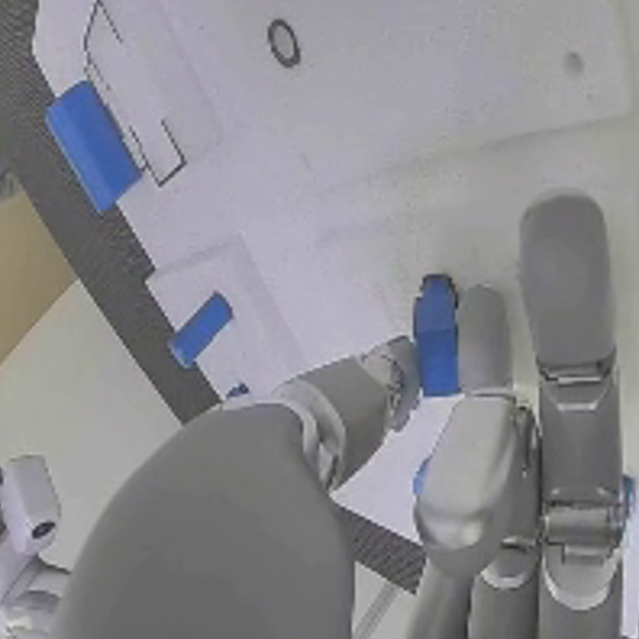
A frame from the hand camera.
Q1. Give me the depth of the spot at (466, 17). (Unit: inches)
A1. 3.5in

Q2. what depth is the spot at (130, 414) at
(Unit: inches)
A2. 46.4in

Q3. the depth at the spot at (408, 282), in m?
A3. 0.156m

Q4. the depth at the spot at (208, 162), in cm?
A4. 21.0cm

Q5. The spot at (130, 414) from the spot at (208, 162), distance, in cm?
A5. 111.3cm

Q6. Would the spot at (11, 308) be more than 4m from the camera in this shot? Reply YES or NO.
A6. NO

